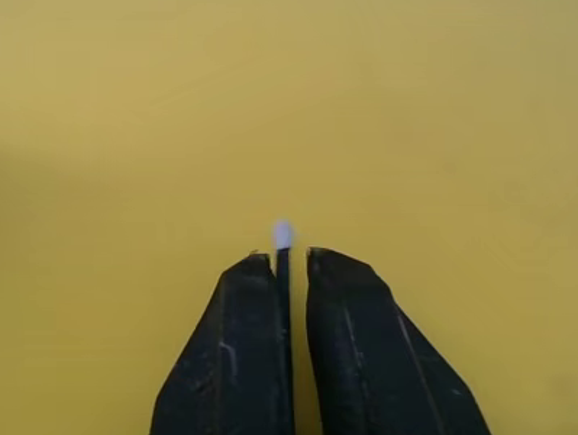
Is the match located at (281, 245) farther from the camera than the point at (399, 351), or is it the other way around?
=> The match located at (281, 245).
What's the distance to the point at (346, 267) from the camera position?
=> ~0.089 metres.
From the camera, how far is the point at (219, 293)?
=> ~0.078 metres.
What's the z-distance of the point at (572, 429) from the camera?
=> ~0.091 metres.
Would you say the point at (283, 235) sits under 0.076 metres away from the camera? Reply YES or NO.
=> NO.
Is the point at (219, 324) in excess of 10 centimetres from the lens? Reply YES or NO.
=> NO.
